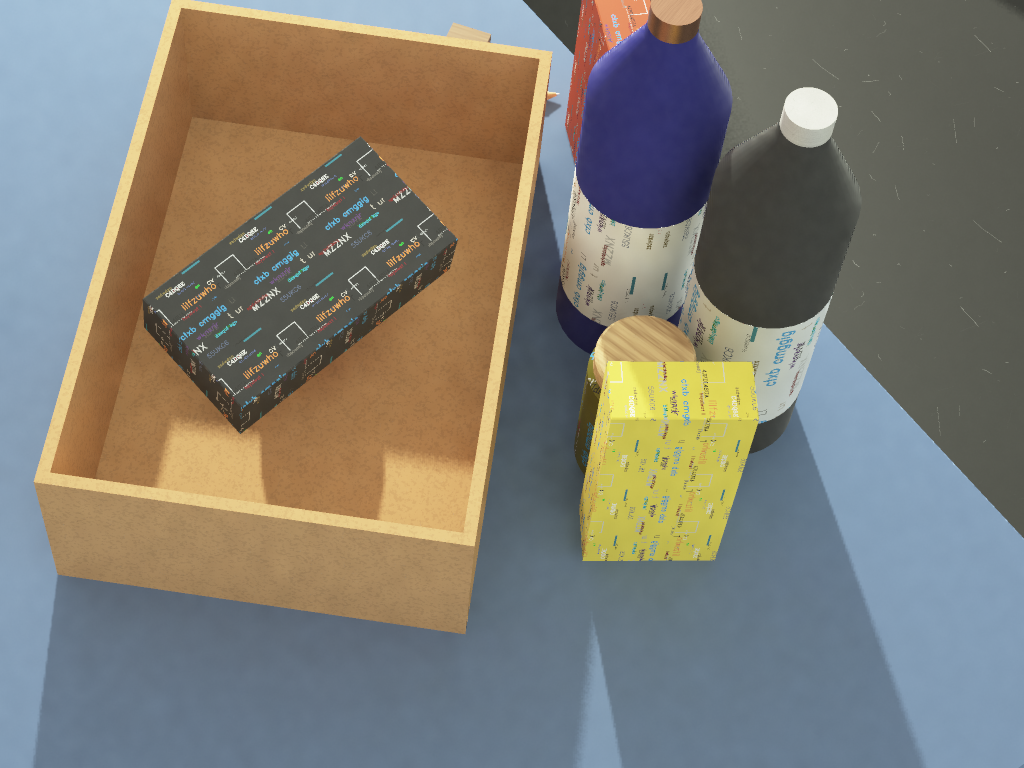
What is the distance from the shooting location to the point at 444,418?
4.684ft

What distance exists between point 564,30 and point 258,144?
1.282 m

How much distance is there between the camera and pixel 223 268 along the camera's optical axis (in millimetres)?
1325

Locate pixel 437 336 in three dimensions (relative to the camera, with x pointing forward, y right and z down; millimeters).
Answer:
(1461, -51, -32)

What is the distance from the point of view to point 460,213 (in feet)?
4.977

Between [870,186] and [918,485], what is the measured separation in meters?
1.284

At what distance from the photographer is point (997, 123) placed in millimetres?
2727

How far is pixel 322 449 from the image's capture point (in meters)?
1.409

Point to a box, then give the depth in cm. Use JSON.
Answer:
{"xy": [299, 283], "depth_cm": 132.9}

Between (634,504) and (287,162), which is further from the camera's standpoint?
(287,162)

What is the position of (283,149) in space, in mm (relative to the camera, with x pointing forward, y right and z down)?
(1537, -164, -168)

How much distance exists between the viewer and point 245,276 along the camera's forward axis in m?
1.326

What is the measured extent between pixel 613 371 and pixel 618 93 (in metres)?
0.164

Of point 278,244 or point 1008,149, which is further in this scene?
point 1008,149

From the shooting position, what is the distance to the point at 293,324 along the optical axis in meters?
1.319

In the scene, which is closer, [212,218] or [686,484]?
[686,484]

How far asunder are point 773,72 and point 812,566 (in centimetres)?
146.0

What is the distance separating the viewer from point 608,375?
4.083 ft
